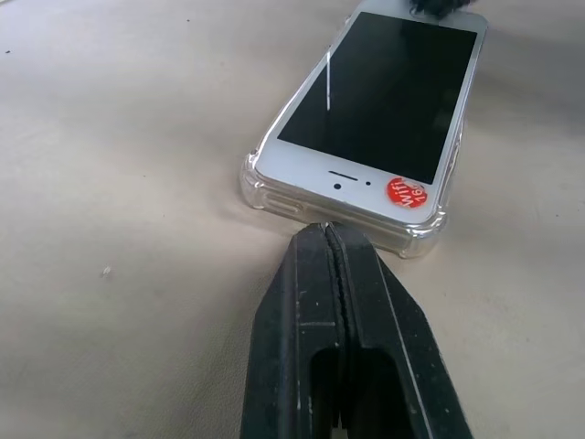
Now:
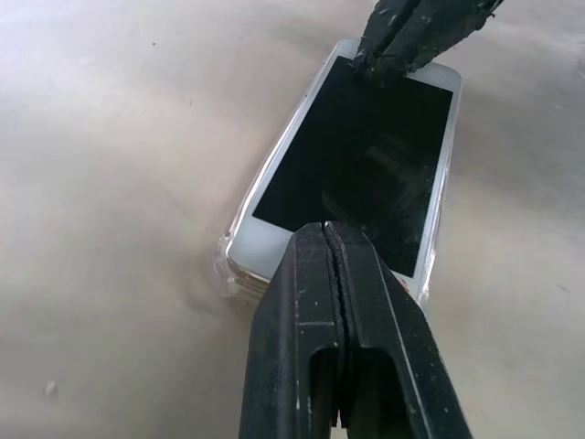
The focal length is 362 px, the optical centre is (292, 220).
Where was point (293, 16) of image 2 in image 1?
out of view
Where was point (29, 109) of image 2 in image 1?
[85, 74]
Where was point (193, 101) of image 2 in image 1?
[224, 60]
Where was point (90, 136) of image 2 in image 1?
[135, 91]
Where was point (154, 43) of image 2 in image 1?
[189, 19]
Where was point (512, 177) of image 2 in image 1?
[535, 112]
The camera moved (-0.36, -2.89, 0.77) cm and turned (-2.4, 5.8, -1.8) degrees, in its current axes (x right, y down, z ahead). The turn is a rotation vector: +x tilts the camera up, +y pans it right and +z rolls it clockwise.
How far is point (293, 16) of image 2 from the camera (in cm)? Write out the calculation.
In image 1: out of view, so can't triangulate
Depth: about 18.1 cm
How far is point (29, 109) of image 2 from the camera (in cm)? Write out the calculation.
In image 1: (85, 74)
Lens distortion: small
Without the rotation = (85, 74) rotated by (2.4, -5.8, 1.8) degrees = (34, 38)
Shift in y = 38 - 109 = -71 px
Pixels from centre = 38 - 220 = -182 px
Depth = (focal length * move down - pixels from centre * move ahead) / shift = (362 * (-2.89) - (-182) * 0.77) / (-71) = (-1046.18 - (-140.14)) / (-71) = -906.04 / (-71) = 12.8 cm
